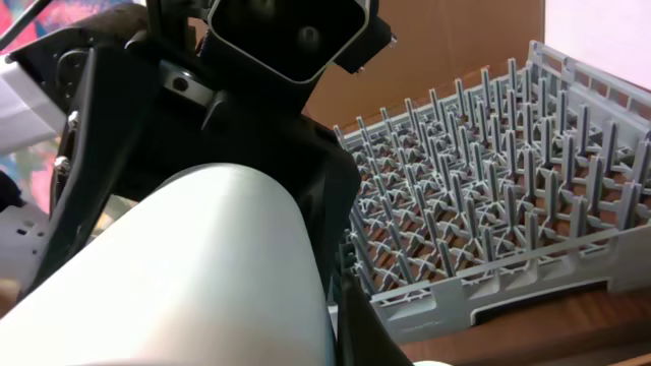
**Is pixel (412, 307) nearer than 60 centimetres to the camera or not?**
Yes.

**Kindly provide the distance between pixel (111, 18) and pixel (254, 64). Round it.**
11 centimetres.

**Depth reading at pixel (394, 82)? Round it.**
84 centimetres.

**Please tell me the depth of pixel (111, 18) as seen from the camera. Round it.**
18 centimetres.

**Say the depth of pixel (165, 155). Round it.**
14 centimetres.

